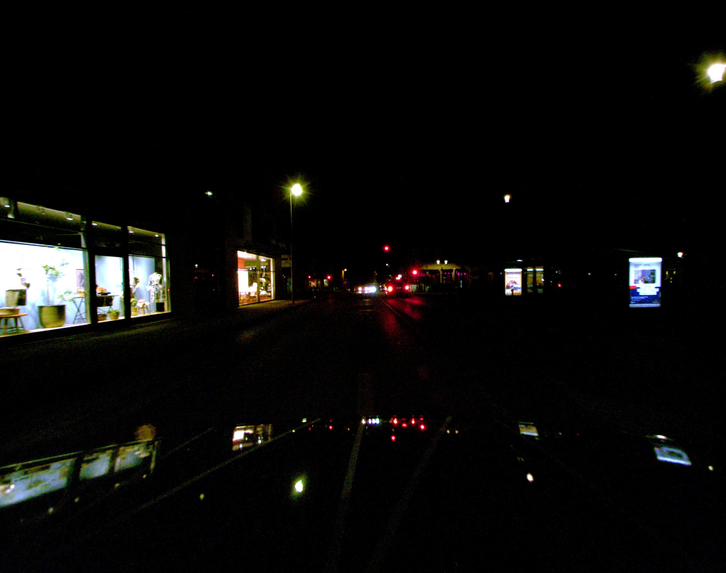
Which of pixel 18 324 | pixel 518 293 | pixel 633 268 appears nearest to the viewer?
pixel 18 324

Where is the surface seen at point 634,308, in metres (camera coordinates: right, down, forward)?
(10.19, 0.74, 9.63)

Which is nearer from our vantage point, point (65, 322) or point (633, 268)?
point (65, 322)

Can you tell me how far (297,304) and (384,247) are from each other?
60.0ft

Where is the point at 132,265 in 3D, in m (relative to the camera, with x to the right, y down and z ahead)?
(-8.93, -0.92, 9.80)

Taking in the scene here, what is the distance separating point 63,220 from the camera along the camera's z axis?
23.7ft

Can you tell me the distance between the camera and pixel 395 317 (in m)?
11.7

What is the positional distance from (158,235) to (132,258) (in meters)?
1.27

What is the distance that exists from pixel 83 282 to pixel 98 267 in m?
0.74

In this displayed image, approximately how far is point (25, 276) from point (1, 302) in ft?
2.76

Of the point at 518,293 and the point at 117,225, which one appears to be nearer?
the point at 117,225

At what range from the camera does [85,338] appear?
7430mm

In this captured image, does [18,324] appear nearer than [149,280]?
Yes

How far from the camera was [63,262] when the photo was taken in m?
7.65

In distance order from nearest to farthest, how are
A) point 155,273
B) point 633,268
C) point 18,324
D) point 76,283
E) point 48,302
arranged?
1. point 18,324
2. point 48,302
3. point 76,283
4. point 633,268
5. point 155,273

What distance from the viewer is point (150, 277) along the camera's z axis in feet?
34.8

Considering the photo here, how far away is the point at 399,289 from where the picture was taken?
24.0 meters

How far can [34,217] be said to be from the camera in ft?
23.9

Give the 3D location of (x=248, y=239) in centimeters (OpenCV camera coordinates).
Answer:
(-780, -332, 1712)

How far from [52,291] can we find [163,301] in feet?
10.4

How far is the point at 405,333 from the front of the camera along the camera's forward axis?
8130 millimetres

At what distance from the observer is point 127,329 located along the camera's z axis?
28.7 feet

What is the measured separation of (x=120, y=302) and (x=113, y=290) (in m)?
1.01
